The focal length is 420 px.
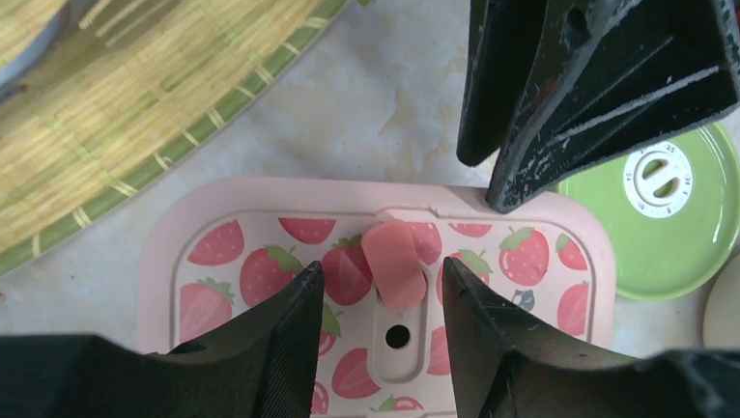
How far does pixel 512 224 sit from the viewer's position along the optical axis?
6.44 inches

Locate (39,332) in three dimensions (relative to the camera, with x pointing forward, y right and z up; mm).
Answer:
(190, -148, -55)

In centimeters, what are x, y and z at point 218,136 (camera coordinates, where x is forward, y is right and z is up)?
(20.3, -7.2, 3.5)

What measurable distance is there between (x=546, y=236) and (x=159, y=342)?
15.0 cm

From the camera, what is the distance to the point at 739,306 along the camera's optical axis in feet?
0.697

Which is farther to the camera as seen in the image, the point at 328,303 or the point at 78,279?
the point at 78,279

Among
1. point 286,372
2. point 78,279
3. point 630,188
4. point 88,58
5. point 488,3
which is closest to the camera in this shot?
point 286,372

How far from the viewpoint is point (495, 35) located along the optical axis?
0.435 feet

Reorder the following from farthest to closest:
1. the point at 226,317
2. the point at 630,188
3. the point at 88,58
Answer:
the point at 630,188 → the point at 88,58 → the point at 226,317

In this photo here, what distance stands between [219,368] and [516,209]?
0.136m

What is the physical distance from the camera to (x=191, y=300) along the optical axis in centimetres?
14.8

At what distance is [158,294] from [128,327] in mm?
66

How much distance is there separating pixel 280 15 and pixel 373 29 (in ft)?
0.156

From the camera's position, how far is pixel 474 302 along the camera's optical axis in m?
0.101

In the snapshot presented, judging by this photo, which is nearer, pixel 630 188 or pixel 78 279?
pixel 78 279

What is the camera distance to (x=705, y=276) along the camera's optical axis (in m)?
0.218

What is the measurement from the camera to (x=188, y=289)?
0.148 metres

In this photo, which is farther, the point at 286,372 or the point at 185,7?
the point at 185,7

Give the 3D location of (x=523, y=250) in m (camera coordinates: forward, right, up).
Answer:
(0.165, 0.062, -0.017)

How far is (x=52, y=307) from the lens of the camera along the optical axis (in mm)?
191

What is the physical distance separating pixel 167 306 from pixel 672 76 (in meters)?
0.171

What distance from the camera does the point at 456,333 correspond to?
117 millimetres

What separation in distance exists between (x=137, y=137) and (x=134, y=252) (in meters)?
0.053
